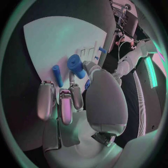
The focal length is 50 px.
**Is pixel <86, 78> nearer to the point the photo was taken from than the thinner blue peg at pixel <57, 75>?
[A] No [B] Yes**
[A]

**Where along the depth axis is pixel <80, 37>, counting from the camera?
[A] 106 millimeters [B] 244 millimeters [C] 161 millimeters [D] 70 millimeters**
[A]

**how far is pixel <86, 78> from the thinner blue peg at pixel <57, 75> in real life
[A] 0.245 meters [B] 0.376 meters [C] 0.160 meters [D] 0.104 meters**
[A]

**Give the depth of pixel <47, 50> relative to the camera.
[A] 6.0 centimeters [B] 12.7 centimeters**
[A]

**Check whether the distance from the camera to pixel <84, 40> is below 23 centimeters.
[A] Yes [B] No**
[A]

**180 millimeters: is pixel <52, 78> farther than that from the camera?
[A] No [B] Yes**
[A]

